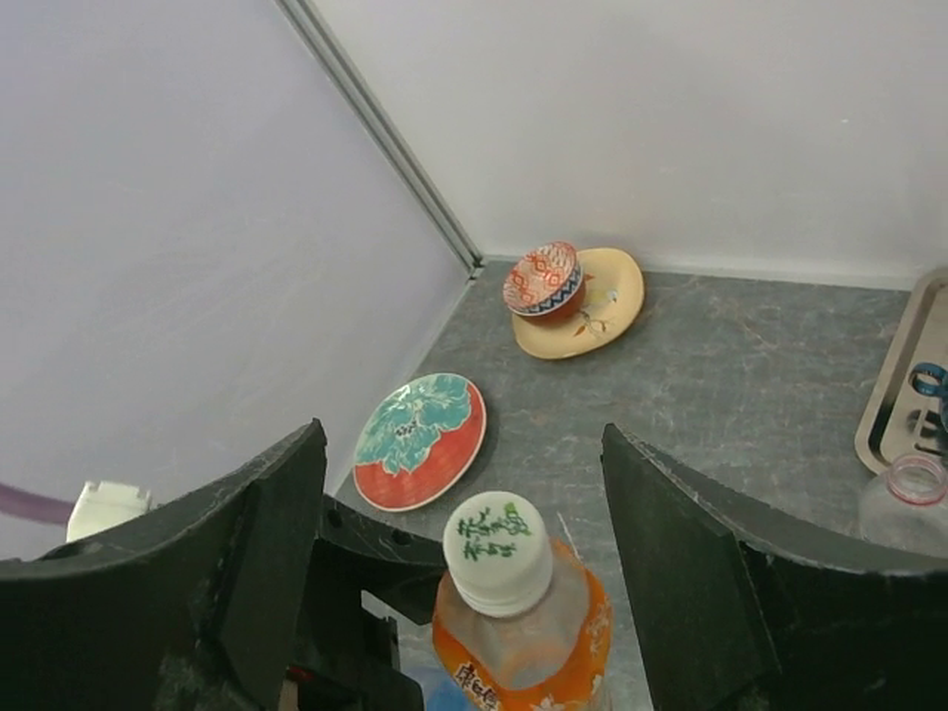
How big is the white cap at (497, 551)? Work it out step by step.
Physical size ~ 3.7 cm
Edge pixels: (479, 495), (518, 612)
Apparent size = sqrt((518 - 479)**2 + (612 - 495)**2) = 123 px
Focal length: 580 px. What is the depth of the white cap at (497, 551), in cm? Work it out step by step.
Distance = focal length * physical size / apparent size = 580 * 3.7 / 123 = 17.4 cm
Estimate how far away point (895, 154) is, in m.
0.547
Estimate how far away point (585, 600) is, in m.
0.195
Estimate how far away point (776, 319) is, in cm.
67.7
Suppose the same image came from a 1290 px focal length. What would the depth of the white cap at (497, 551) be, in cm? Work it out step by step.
Distance = focal length * physical size / apparent size = 1290 * 3.7 / 123 = 38.8 cm
